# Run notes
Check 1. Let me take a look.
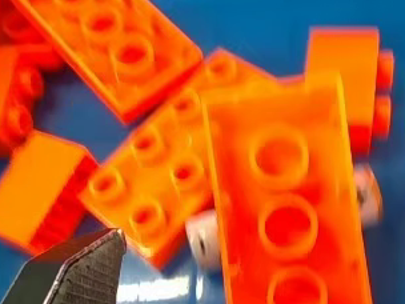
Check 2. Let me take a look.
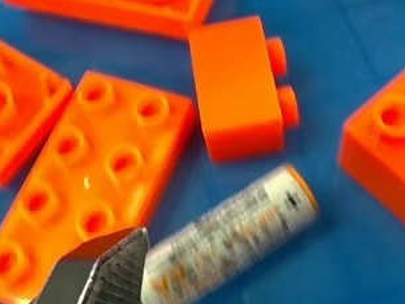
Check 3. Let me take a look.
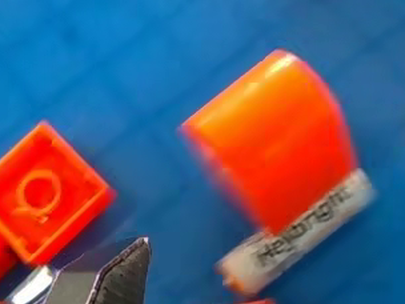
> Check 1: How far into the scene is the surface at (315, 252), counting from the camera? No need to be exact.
Roughly 4 inches from the viewpoint.
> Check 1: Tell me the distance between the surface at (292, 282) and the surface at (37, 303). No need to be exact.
It's about 2 inches.
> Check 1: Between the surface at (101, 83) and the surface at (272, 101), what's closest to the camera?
The surface at (272, 101) is closer to the camera.
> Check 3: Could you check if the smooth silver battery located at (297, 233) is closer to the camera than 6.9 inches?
yes
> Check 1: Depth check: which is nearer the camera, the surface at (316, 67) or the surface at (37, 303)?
It looks like the surface at (37, 303) is nearer.
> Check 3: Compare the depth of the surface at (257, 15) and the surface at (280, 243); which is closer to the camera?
The surface at (280, 243) is closer.
